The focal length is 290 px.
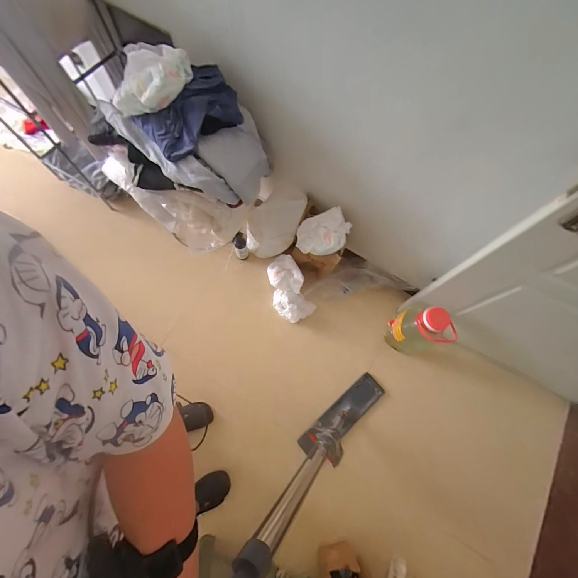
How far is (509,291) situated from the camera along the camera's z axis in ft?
2.81

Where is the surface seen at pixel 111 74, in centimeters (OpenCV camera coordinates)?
(-90.2, -109.3, 145.6)

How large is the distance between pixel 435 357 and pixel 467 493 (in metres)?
0.51

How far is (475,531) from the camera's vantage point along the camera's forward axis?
41.00 inches

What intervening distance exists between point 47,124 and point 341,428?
1.62 m

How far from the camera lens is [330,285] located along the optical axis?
1.36 meters

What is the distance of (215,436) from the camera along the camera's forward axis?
1127mm

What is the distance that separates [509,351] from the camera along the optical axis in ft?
3.83

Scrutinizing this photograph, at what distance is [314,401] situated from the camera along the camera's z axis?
1179mm

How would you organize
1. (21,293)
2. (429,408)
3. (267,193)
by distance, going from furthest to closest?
(267,193) → (429,408) → (21,293)

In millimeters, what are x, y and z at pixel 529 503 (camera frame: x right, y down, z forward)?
(898, 801, 1069)

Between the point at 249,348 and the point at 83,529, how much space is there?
1028 millimetres

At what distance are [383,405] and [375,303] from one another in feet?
1.46

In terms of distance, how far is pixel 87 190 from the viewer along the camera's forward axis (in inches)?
61.59

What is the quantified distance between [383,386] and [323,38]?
121.6 centimetres

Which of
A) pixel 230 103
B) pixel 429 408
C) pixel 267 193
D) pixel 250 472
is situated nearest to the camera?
pixel 230 103

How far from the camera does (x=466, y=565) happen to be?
1.00m

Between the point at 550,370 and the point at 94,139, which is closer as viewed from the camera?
the point at 94,139

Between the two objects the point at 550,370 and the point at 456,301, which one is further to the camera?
the point at 550,370

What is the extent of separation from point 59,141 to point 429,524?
83.00 inches

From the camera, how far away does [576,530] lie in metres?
1.14

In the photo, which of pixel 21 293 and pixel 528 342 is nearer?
pixel 21 293

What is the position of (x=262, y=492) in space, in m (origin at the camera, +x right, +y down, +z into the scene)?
(-0.097, 0.747, 1.051)
